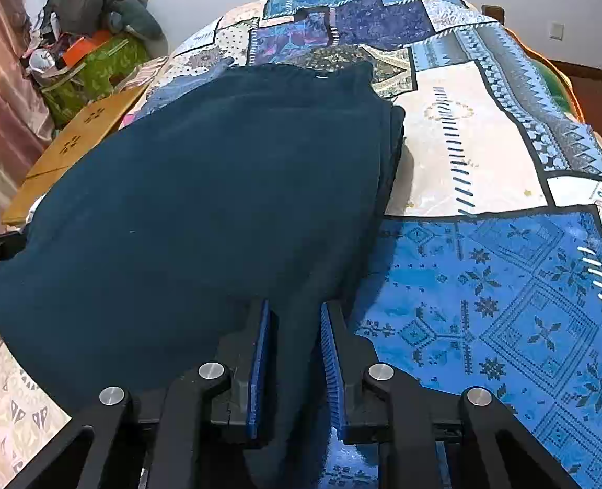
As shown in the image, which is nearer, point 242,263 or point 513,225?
point 242,263

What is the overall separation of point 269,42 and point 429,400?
75.4cm

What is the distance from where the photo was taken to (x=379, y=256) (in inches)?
7.70

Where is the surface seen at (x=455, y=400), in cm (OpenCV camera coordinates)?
(3.9, 4.0, 6.8)

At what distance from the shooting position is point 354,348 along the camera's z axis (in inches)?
3.42

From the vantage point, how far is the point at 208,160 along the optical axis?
0.177 m

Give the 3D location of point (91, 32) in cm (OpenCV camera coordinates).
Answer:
(-101.7, -102.5, 106.6)

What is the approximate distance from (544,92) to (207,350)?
43.3 centimetres

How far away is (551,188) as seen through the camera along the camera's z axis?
184 mm

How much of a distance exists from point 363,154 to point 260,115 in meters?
0.078

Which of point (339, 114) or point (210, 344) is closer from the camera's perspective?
point (210, 344)

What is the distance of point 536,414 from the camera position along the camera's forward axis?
9.8cm

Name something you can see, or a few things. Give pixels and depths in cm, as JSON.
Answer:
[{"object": "bed", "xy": [485, 158], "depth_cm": 22.3}, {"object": "dark teal pants", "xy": [208, 200], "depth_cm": 15.9}]

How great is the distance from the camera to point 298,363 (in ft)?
0.375

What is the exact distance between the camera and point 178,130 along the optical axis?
0.664ft

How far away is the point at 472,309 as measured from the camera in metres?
0.150

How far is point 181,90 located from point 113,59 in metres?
1.250
